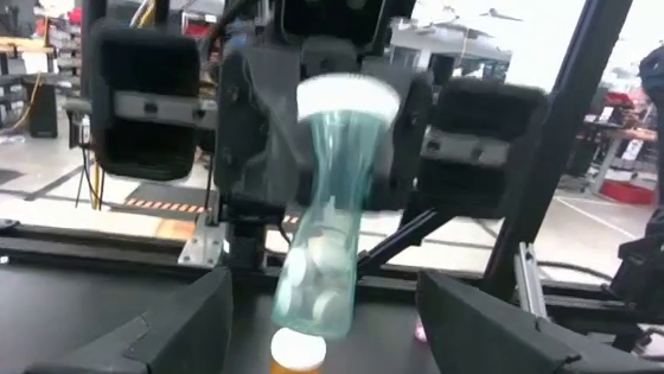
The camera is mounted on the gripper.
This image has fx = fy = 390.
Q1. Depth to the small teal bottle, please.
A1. 0.11 m

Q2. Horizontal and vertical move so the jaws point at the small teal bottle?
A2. 0.01 m to the right / 0.05 m up

